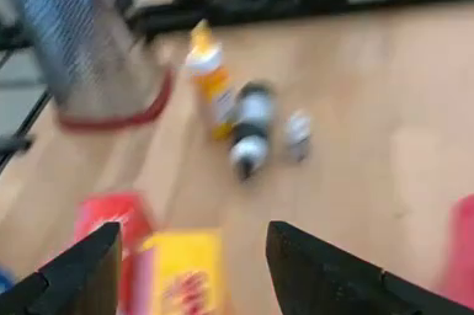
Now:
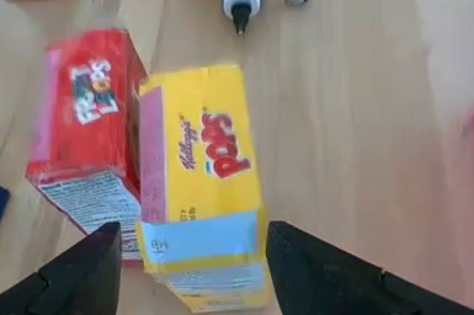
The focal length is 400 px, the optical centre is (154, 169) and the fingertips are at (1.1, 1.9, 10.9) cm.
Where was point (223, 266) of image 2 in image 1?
out of view
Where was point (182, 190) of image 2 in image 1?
out of view
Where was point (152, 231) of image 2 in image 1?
out of view
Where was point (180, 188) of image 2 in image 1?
out of view
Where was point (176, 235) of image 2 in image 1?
out of view
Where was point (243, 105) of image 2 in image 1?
[213, 267]
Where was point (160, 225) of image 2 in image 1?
out of view
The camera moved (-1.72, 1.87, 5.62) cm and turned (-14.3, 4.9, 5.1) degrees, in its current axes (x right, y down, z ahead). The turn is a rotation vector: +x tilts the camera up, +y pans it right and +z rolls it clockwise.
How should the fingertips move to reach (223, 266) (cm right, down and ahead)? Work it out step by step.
Same point in image 1: out of view, so can't triangulate
Estimated depth ≈ 12.5 cm
Right of the camera = (x - centre x) * depth / focal length = (223 - 154) * 12.5 / 400 = 2.2 cm
Down from the camera = (y - centre y) * depth / focal length = (266 - 169) * 12.5 / 400 = 3.0 cm
Offset = (right, down, depth) - fingertips = (2.2, 3.0, 12.5) - (1.1, 1.9, 10.9) = (1.1, 1.1, 1.6) cm
Between the fingers? maybe
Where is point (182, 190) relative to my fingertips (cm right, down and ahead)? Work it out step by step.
Same point in image 1: out of view, so can't triangulate
Estimated depth ≈ 12.4 cm
Right of the camera = (x - centre x) * depth / focal length = (182 - 154) * 12.4 / 400 = 0.9 cm
Down from the camera = (y - centre y) * depth / focal length = (190 - 169) * 12.4 / 400 = 0.7 cm
Offset = (right, down, depth) - fingertips = (0.9, 0.7, 12.4) - (1.1, 1.9, 10.9) = (-0.2, -1.2, 1.5) cm
Between the fingers? no
